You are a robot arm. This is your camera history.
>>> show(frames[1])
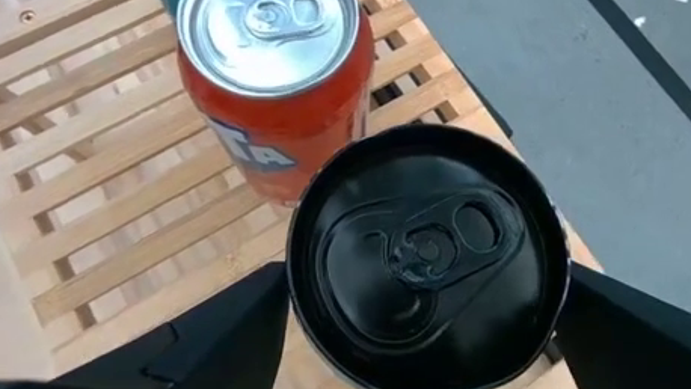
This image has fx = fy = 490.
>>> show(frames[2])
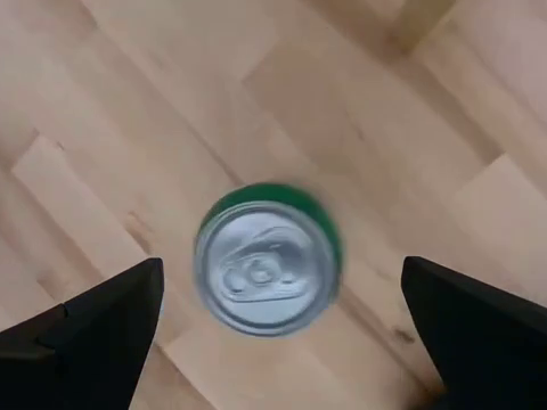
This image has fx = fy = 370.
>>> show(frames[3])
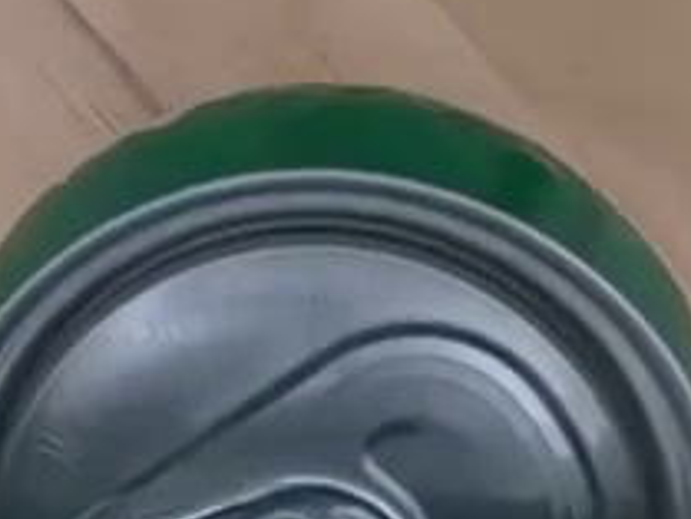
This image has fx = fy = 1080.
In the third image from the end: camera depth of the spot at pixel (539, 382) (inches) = 9.0
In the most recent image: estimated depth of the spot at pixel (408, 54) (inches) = 7.3
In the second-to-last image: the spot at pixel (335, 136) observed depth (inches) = 9.9
